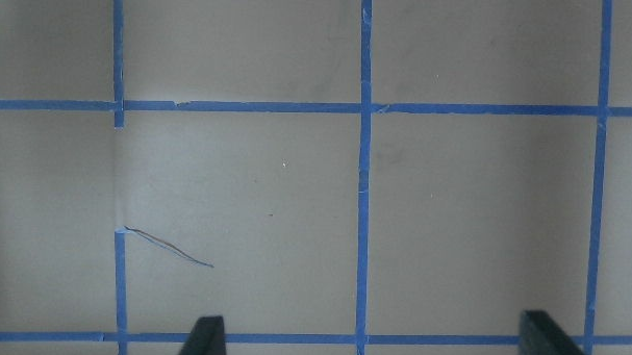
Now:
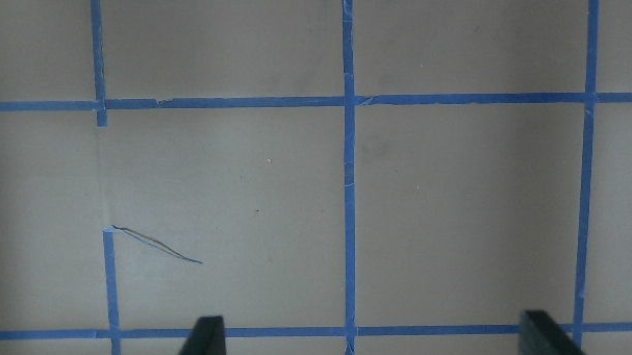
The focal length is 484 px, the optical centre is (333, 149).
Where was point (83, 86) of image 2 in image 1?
[102, 87]
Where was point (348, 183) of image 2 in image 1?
[362, 190]
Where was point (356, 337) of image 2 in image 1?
[366, 345]
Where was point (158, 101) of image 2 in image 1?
[176, 103]
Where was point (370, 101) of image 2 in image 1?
[386, 109]
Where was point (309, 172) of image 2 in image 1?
[324, 178]
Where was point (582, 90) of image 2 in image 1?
[595, 103]
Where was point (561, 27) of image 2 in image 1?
[575, 41]
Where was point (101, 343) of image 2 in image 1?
[108, 346]
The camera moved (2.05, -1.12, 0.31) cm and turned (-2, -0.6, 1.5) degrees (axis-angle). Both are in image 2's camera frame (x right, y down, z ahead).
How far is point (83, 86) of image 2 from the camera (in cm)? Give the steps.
Match in image 1: (102, 87)
Lens distortion: small
Without the rotation = (102, 87) rotated by (2, 0.6, -1.5) degrees = (105, 76)
Parallax in x = 105 - 83 = 22 px
Pixels from centre = 105 - 333 = -228 px
Depth = (focal length · move right - pixels from centre · move ahead) / parallax = (484 · 2.05 - (-228) · 0.31) / 22 = (992.2 - (-70.68)) / 22 = 1062.88 / 22 = 48.3 cm
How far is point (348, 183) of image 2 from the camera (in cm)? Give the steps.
Match in image 1: (362, 190)
Lens distortion: small
Without the rotation = (362, 190) rotated by (2, 0.6, -1.5) degrees = (368, 172)
Parallax in x = 368 - 348 = 20 px
Pixels from centre = 368 - 333 = 35 px
Depth = (focal length · move right - pixels from centre · move ahead) / parallax = (484 · 2.05 - 35 · 0.31) / 20 = (992.2 - 10.85) / 20 = 981.35 / 20 = 49.1 cm
